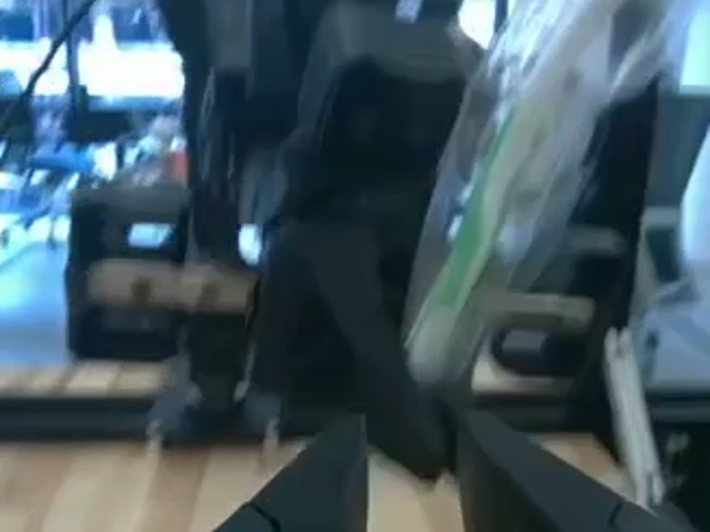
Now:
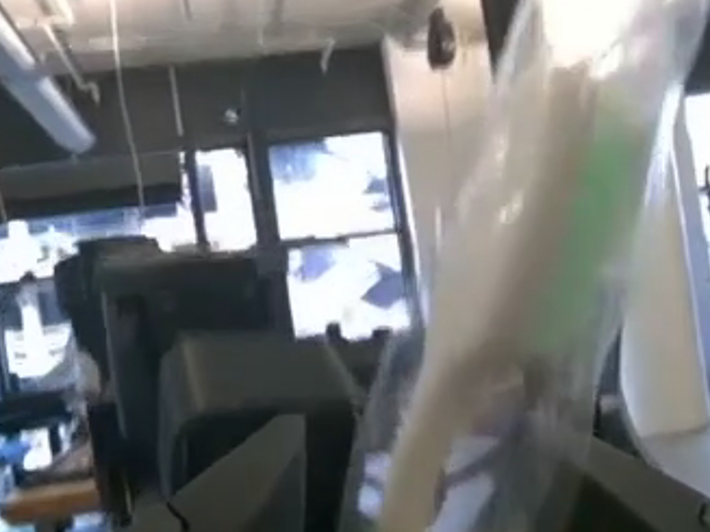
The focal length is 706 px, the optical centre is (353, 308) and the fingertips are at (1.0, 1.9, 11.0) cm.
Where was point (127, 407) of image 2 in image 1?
[259, 69]
